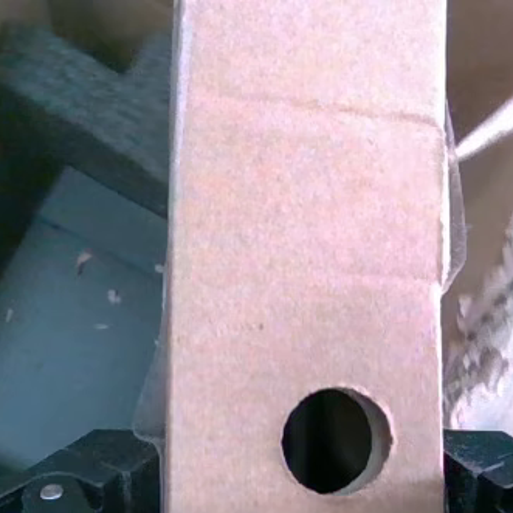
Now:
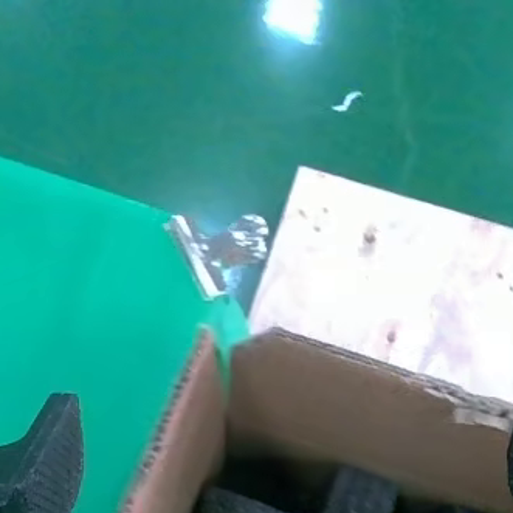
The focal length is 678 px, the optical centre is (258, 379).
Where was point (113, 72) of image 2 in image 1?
out of view
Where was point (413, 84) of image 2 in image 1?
out of view
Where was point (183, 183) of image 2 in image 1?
out of view
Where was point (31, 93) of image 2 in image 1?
out of view
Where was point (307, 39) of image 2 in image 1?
out of view
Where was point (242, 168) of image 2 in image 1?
out of view
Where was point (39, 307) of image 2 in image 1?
out of view
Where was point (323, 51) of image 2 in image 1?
out of view
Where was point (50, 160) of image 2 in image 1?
out of view
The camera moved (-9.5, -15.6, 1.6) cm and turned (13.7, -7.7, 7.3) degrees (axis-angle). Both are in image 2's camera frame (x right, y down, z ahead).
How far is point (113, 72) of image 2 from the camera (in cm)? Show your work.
Same point in image 1: out of view, so can't triangulate
Estimated depth ≈ 52.3 cm
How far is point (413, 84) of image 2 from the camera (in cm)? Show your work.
Same point in image 1: out of view, so can't triangulate
Estimated depth ≈ 51.4 cm
